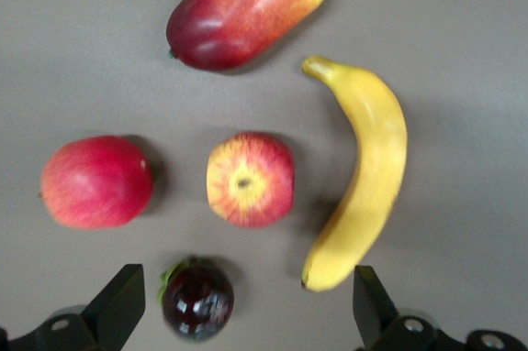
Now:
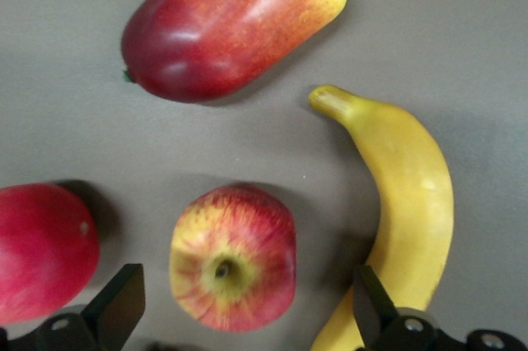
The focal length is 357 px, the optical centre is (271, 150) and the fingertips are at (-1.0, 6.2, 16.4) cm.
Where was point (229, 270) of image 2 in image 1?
[247, 182]
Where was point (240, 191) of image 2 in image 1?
[253, 133]
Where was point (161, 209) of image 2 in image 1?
[195, 153]
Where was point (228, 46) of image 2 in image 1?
[242, 29]
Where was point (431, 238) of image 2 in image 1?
[390, 163]
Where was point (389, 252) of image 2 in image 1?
[361, 174]
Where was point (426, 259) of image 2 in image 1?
[387, 178]
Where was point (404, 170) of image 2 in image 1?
[371, 115]
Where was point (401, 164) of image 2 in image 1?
[369, 111]
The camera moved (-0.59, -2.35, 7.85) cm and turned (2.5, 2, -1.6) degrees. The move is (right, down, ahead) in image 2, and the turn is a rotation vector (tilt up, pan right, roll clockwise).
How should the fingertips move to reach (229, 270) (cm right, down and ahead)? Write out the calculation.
Match in image 1: (247, 182)
Lens distortion: small
With the camera's turn undone = (247, 182) rotated by (-2.5, -2, 1.6) degrees = (233, 197)
Parallax in y = 197 − 270 = -73 px
Pixels from centre = 197 − 150 = 47 px
Depth = (focal length × move down − pixels from centre × move ahead) ÷ parallax = (357 × (-2.35) − 47 × 7.85) ÷ (-73) = (-838.95 − 368.95) ÷ (-73) = -1207.9 ÷ (-73) = 16.5 cm
Right of the camera = (x − centre x) × depth ÷ focal length = (229 − 271) × 16.5 ÷ 357 = -1.9 cm
Down from the camera = (y − centre y) × depth ÷ focal length = (270 − 150) × 16.5 ÷ 357 = 5.5 cm
From the fingertips = (right, down, depth) − fingertips = (-1.9, 5.5, 16.5) − (-1.0, 6.2, 16.4) = (-0.9, -0.7, 0.1) cm
If I closed now, would that point be between the fingertips? yes
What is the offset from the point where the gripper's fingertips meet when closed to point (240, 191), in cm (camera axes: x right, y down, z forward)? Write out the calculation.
Match in image 1: (253, 133)
Lens distortion: small
With the camera's turn undone = (253, 133) rotated by (-2.5, -2, 1.6) degrees = (241, 148)
Parallax in y = 148 − 191 = -43 px
Pixels from centre = 148 − 150 = -2 px
Depth = (focal length × move down − pixels from centre × move ahead) ÷ parallax = (357 × (-2.35) − (-2) × 7.85) ÷ (-43) = (-838.95 − (-15.7)) ÷ (-43) = -823.25 ÷ (-43) = 19.1 cm
Right of the camera = (x − centre x) × depth ÷ focal length = (240 − 271) × 19.1 ÷ 357 = -1.7 cm
Down from the camera = (y − centre y) × depth ÷ focal length = (191 − 150) × 19.1 ÷ 357 = 2.2 cm
From the fingertips = (right, down, depth) − fingertips = (-1.7, 2.2, 19.1) − (-1.0, 6.2, 16.4) = (-0.7, -4.0, 2.7) cm
If I closed now, would that point be between the fingertips? no
